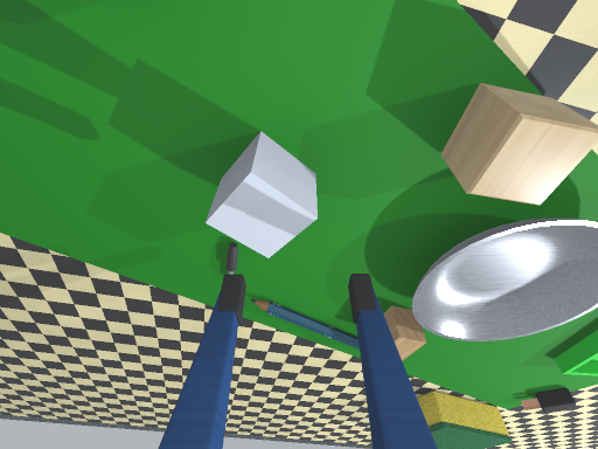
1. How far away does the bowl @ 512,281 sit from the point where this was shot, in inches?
About 7.9 in.
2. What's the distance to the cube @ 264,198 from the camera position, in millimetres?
About 120 mm.
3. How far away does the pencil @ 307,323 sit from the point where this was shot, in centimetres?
About 23.6 cm.
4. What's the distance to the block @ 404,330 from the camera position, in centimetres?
About 21.7 cm.
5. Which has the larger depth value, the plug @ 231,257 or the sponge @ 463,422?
The sponge.
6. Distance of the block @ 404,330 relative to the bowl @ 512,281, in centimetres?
About 7.8 cm.
